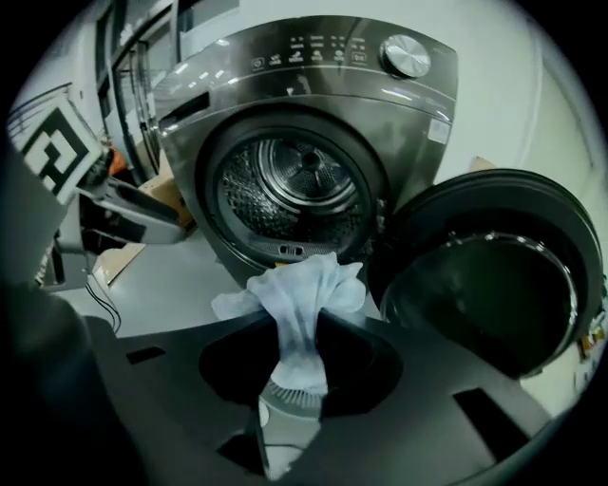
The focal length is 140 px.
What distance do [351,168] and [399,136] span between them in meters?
0.09

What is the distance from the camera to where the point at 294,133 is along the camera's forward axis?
0.651 ft

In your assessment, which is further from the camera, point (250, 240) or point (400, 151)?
point (250, 240)

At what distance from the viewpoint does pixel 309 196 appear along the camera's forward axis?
0.79m

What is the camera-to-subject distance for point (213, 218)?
0.38 metres

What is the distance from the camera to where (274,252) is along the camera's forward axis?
46.6 centimetres

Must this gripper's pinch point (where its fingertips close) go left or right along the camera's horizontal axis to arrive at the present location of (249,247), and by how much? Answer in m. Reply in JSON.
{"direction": "left", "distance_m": 0.172}

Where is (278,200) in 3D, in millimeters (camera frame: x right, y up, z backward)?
(-142, 225, -794)

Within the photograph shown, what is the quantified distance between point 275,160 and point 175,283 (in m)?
0.98

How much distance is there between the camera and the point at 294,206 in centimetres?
80.8

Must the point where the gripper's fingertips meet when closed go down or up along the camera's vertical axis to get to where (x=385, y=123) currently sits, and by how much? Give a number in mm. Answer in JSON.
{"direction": "up", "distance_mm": 219}

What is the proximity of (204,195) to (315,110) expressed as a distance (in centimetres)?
32.3

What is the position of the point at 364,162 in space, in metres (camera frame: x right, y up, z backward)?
(0.100, 0.129, -0.211)

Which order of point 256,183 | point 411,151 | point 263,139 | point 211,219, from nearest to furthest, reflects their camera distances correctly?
point 411,151 → point 263,139 → point 211,219 → point 256,183

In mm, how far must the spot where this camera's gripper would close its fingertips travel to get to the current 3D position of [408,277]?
200

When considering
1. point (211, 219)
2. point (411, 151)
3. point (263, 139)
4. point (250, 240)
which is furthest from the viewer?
point (250, 240)

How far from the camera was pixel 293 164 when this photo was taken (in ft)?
2.23

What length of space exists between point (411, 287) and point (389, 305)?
0.07m

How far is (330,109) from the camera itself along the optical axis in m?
0.15

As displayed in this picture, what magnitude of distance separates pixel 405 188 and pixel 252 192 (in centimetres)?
63.1

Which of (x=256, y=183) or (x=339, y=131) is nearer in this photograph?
(x=339, y=131)

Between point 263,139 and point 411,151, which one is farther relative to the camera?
point 263,139

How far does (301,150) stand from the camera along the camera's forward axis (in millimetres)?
621

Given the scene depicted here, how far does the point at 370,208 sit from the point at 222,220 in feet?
1.25

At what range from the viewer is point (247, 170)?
61.2 centimetres

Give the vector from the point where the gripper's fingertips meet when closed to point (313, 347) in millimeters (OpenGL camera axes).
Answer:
(14, -27, 15)

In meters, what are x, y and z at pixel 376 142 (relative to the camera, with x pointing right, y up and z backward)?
(0.109, 0.146, -0.177)
